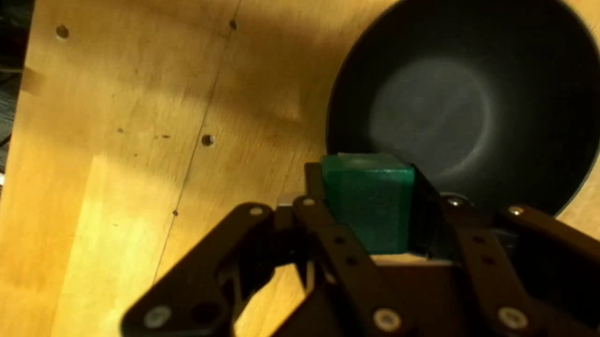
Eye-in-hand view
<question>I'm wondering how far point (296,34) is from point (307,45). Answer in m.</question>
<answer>0.012 m</answer>
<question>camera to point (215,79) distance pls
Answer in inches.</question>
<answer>11.2 in</answer>
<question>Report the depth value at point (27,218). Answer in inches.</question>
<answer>12.2 in</answer>
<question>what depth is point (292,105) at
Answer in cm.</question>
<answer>28.6 cm</answer>
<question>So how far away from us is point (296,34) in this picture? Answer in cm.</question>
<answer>27.6 cm</answer>
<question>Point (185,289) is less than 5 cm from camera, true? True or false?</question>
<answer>false</answer>
